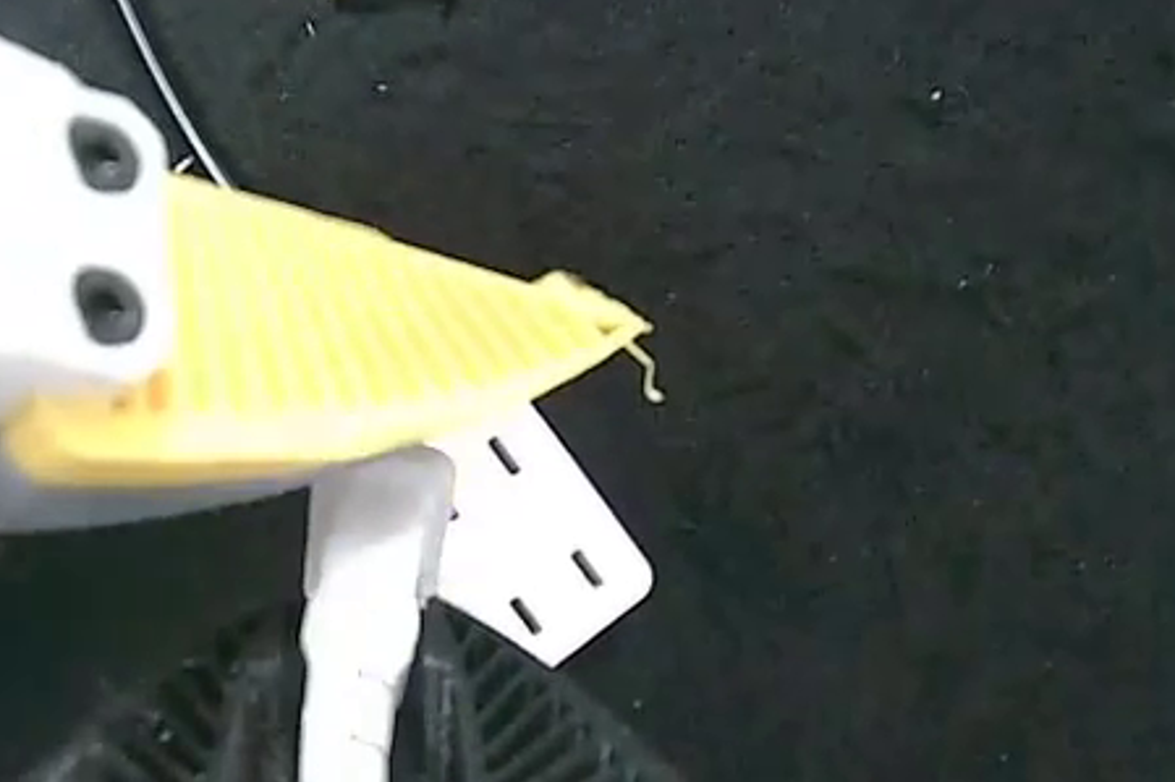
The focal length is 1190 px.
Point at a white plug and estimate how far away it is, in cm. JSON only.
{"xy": [383, 508], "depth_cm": 12.6}
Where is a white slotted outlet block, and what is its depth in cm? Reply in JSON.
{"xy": [540, 561], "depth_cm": 18.5}
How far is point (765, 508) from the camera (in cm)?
20.4
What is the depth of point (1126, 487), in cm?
21.0
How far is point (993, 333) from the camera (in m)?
0.208
